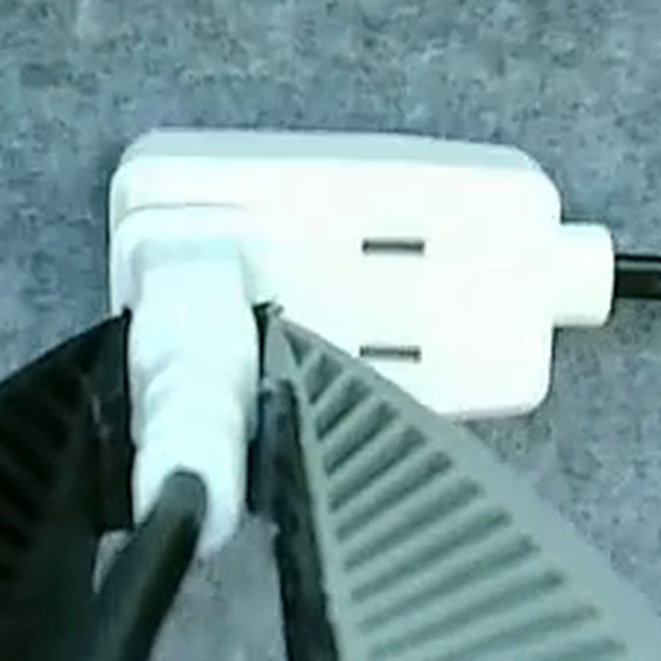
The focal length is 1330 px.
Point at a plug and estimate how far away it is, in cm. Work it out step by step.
Location: (426, 255)
Endpoints: (110, 240), (612, 296)
Size in pixels = sqrt((612 - 110)^2 + (296 - 240)^2) = 505 px
Real size ≈ 5.6 cm
Distance = focal length * real size / size in pixels = 1330 * 5.6 / 505 = 14.7 cm
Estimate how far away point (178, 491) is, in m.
0.110
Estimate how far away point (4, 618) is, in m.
0.092
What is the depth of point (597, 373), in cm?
16.6
